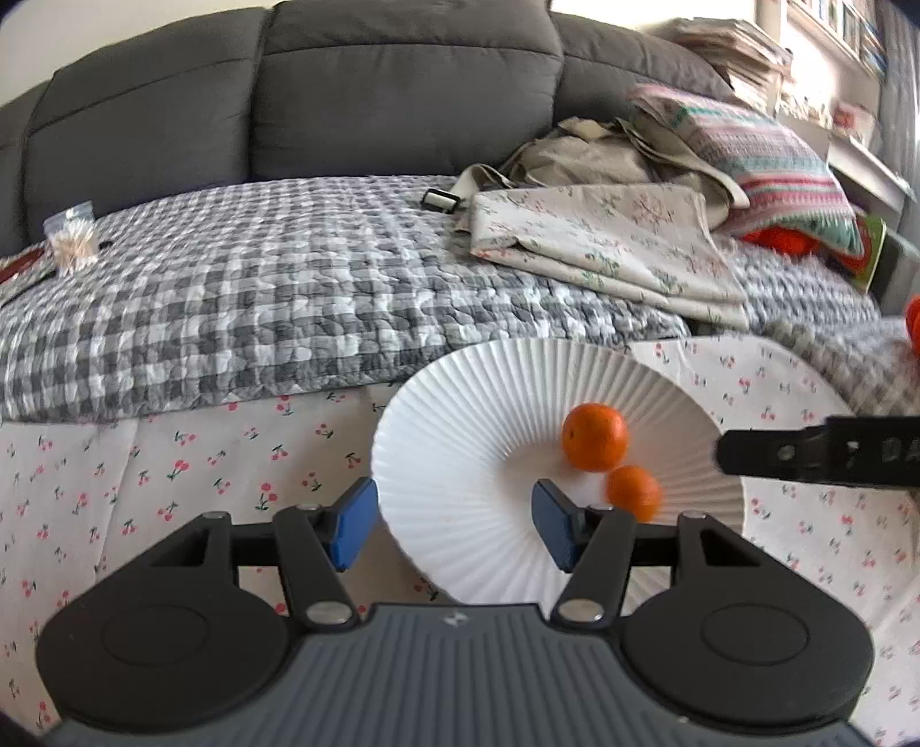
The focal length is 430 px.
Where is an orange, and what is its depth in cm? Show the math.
Position in the image: (595, 434)
Edges: (595, 403), (595, 471)
Size in the image = 471 - 403 = 68 px
True size ≈ 4.0 cm
Depth = focal length × true size / size in the image = 430 × 4.0 / 68 = 25.3 cm
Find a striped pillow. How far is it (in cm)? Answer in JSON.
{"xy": [793, 190], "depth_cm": 43.5}
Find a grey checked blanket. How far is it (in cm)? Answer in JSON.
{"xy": [247, 291], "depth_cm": 31.3}
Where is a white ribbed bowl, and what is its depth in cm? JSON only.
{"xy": [464, 442], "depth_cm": 26.1}
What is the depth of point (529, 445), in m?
0.276
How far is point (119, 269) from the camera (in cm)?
33.4
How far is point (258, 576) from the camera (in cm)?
19.8
